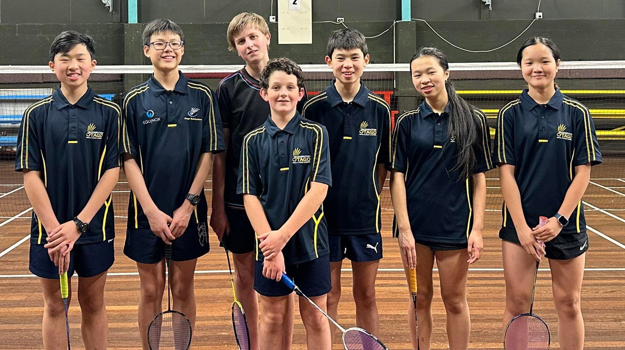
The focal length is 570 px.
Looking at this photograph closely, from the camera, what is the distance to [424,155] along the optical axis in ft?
10.2

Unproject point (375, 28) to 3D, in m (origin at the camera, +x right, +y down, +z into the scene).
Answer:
(1.42, -3.34, 12.96)

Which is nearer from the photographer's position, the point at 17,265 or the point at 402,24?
the point at 17,265

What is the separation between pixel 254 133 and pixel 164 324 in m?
1.19

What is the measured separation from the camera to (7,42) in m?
12.9

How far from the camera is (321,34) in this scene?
42.3 ft

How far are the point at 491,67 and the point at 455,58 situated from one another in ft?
17.1

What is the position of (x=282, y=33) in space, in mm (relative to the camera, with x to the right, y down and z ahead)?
(-691, -3223, 12984)

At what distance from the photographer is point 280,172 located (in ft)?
9.32

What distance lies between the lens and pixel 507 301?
316 cm

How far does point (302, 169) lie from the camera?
286 cm

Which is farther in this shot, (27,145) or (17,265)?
(17,265)

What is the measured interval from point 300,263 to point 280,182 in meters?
0.42

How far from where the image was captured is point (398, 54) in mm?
12953

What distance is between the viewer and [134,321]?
4.29m

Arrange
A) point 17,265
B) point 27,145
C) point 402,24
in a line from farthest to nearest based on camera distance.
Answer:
point 402,24
point 17,265
point 27,145

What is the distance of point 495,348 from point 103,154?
276 centimetres

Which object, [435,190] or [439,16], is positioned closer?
[435,190]

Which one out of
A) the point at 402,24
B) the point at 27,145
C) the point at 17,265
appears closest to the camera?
the point at 27,145

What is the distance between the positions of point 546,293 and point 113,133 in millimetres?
3759

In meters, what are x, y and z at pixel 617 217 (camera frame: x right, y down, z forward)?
(4.17, 0.58, 7.79)

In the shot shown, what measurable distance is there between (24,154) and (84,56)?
0.58m

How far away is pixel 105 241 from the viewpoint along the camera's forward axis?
3033mm
